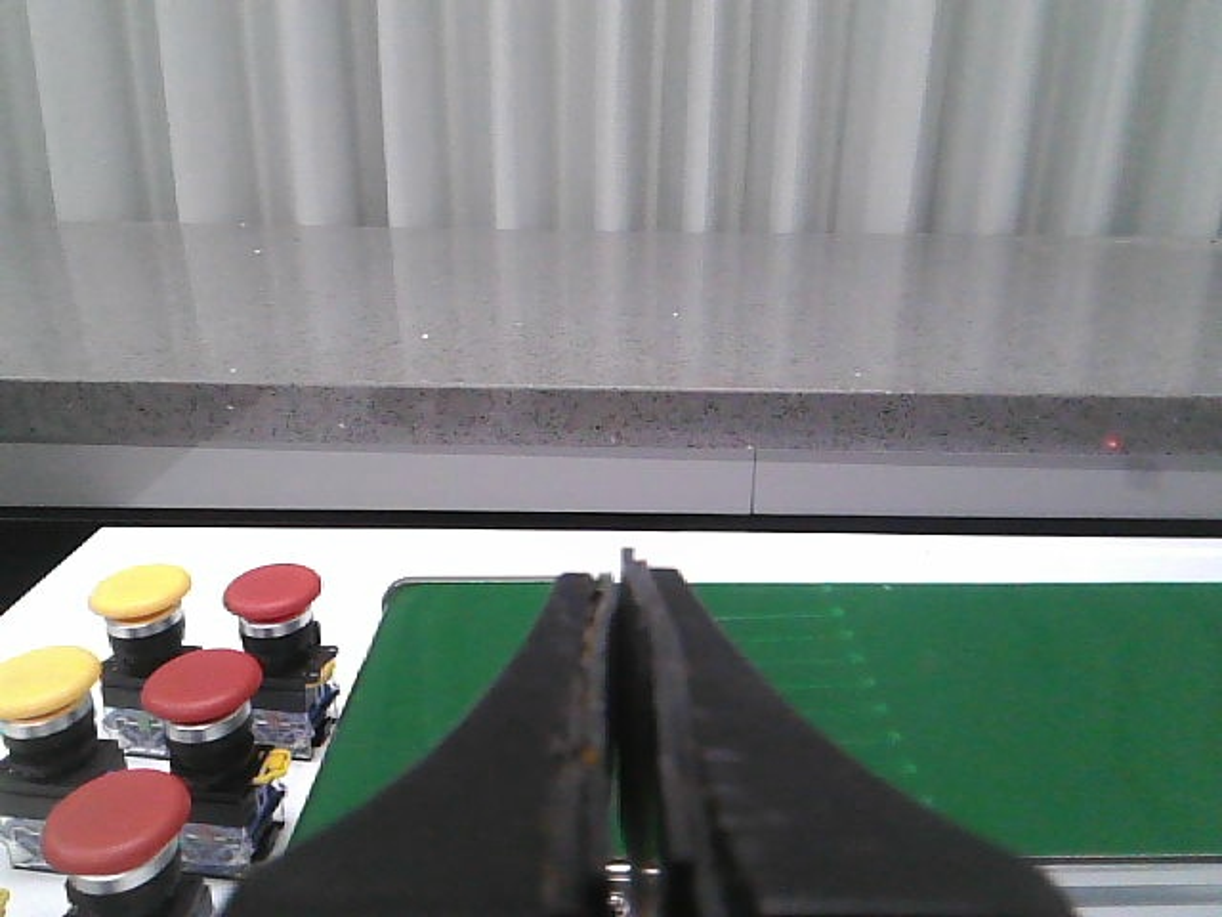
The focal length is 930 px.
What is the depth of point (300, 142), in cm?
101.9
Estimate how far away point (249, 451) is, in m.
0.59
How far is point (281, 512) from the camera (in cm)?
60.6
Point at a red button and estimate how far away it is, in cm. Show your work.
Location: (117, 820)
Endpoints: (46, 822), (186, 822)
Size in the image = 186 - 46 = 140 px
Real size: about 3.8 cm
Distance from the camera = focal length * real size / size in the image = 930 * 3.8 / 140 = 25.2 cm
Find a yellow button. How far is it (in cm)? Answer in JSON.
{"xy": [44, 682], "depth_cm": 32.2}
